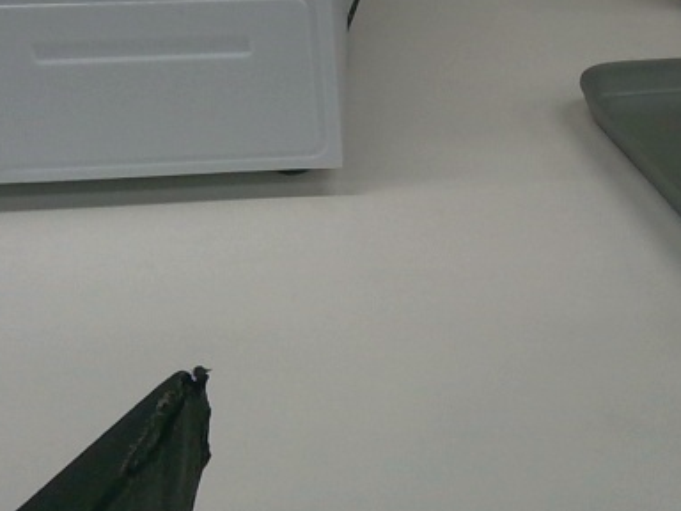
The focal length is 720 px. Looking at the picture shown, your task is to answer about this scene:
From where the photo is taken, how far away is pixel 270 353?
23.3 cm

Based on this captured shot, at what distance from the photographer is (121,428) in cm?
8.8

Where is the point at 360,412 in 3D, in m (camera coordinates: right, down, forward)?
(0.006, 0.045, 0.208)

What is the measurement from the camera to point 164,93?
288mm

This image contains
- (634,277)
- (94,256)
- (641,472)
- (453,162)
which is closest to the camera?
(641,472)

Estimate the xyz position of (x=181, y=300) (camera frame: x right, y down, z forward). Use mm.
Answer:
(-54, 15, 260)

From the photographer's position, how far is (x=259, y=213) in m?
0.307

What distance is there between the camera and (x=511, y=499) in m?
0.178

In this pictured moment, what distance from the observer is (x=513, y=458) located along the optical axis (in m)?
0.188

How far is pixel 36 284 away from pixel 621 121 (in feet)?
0.925

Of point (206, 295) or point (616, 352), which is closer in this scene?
point (616, 352)

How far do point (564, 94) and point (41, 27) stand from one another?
0.278 m

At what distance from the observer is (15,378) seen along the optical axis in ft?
0.765

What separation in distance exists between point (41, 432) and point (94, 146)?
0.423 ft

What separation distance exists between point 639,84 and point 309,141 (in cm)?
20.8

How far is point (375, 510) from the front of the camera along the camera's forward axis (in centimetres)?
18.0

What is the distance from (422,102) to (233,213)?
15.4cm

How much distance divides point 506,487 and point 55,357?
147 mm

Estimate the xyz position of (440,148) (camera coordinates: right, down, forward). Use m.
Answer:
(0.050, -0.054, 0.355)

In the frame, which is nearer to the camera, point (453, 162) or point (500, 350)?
point (500, 350)

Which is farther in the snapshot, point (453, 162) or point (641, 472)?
point (453, 162)

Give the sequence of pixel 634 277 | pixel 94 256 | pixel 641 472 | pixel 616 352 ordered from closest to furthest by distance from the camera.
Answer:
1. pixel 641 472
2. pixel 616 352
3. pixel 634 277
4. pixel 94 256

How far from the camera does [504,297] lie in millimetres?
248
